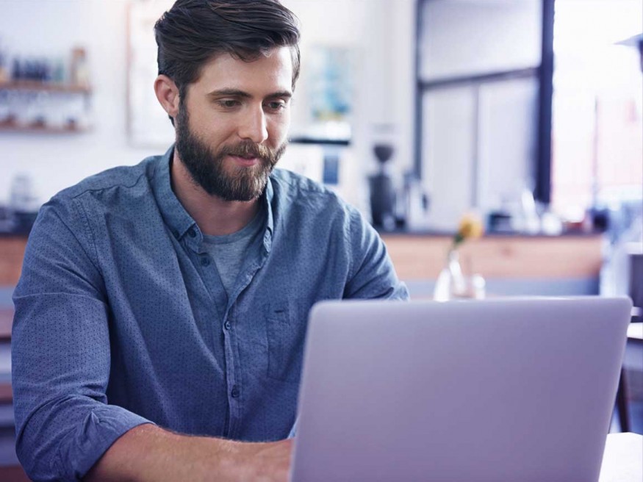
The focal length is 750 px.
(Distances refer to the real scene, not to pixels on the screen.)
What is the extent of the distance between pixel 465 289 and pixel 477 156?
3.90 meters

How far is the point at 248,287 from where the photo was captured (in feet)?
4.26

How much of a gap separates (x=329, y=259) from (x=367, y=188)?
2.74 m

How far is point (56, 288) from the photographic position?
110 centimetres

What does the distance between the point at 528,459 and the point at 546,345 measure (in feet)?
0.41

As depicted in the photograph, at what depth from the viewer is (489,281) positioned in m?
3.76

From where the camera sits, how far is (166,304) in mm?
1238

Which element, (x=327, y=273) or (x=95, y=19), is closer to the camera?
(x=327, y=273)

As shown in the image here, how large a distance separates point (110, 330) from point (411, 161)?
538 cm

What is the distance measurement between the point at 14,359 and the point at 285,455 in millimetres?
465

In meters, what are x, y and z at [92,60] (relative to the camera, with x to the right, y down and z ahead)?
(-1.60, -1.26, 5.24)

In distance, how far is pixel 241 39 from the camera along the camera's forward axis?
4.03 ft

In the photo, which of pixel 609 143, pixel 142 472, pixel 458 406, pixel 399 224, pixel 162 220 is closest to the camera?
pixel 458 406

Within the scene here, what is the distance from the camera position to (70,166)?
518cm

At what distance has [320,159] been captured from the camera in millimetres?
4414

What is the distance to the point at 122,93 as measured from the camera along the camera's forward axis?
5.34 meters

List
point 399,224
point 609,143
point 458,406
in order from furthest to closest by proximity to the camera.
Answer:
point 609,143, point 399,224, point 458,406

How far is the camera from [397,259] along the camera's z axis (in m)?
3.56

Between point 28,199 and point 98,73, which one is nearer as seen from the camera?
point 28,199

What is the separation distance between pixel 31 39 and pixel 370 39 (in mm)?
2646

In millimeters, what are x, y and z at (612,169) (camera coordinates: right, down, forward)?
(2485, -612, 6406)

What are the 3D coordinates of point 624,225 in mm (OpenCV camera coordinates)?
(2096, -109, 5180)
